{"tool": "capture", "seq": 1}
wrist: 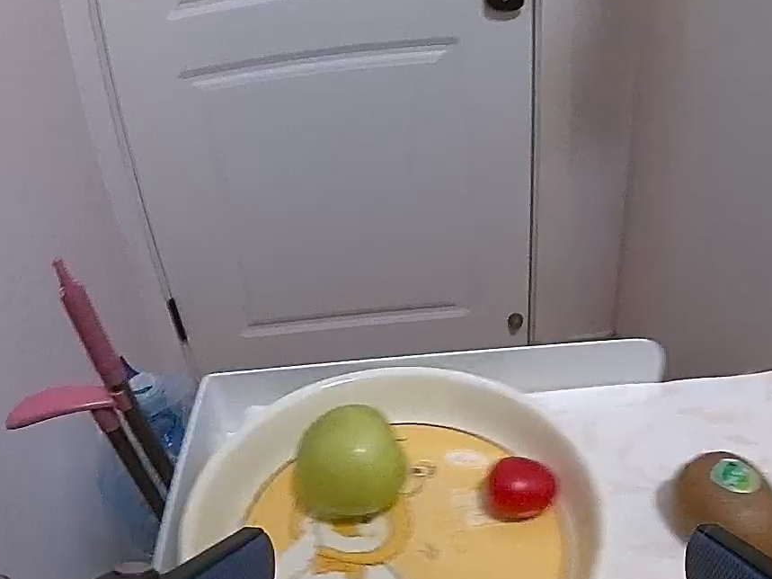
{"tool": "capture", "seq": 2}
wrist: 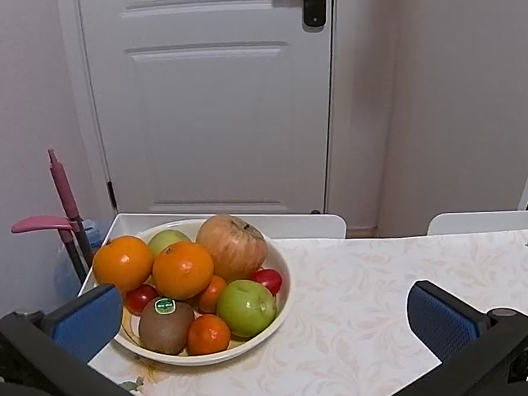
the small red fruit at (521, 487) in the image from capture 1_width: 0.035 m
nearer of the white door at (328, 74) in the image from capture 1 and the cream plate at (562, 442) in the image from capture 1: the cream plate
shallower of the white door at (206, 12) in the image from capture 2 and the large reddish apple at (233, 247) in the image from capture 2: the large reddish apple
